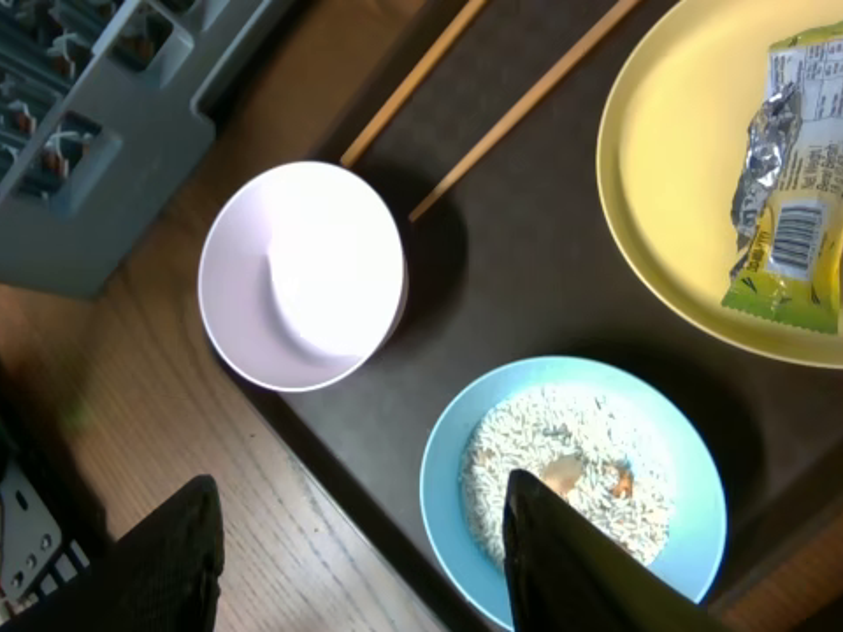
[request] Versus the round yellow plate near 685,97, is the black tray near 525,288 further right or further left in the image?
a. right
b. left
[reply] b. left
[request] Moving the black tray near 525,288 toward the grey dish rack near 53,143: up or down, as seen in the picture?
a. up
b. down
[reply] a. up
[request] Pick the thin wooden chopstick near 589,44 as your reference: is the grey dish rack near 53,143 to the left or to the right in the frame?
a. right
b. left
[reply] b. left
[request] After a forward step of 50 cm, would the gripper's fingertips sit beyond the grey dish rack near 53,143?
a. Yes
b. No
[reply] a. Yes
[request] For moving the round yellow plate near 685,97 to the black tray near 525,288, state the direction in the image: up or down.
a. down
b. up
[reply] a. down
